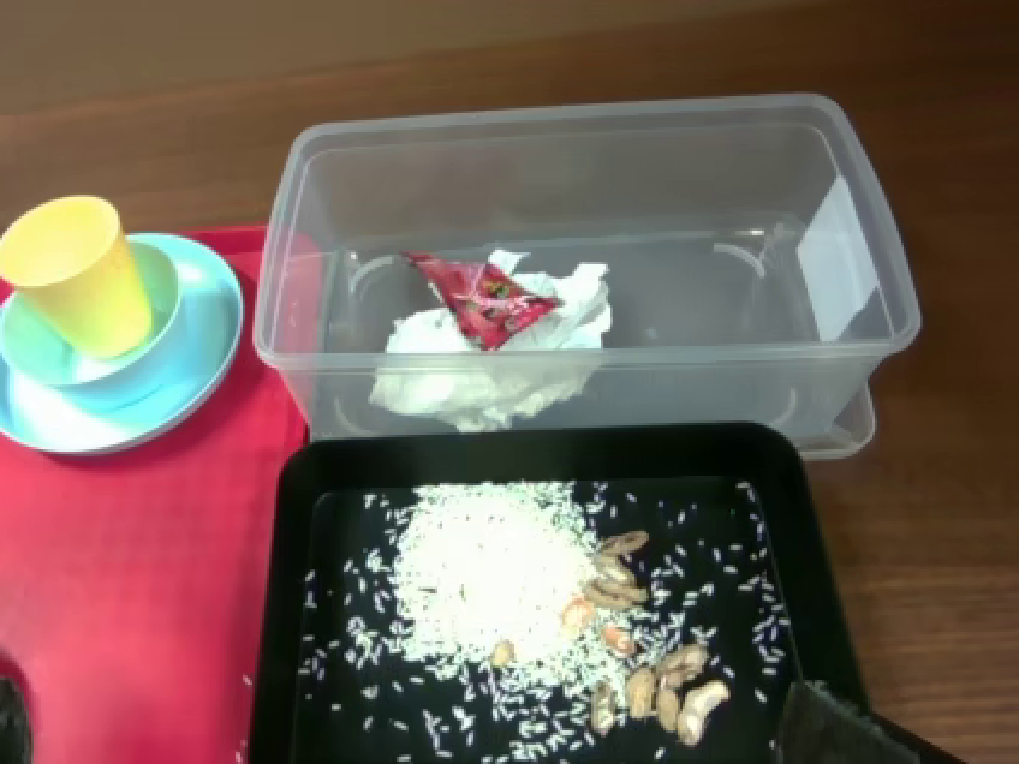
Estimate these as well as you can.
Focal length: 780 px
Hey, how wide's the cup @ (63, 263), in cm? About 6.7 cm.
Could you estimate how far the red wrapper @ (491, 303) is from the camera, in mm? About 453 mm.
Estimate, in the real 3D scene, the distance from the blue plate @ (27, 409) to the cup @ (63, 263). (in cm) About 10.8 cm.
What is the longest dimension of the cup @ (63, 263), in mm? About 97 mm.
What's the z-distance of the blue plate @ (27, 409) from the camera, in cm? About 50.9 cm.
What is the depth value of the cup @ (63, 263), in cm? About 46.0 cm.
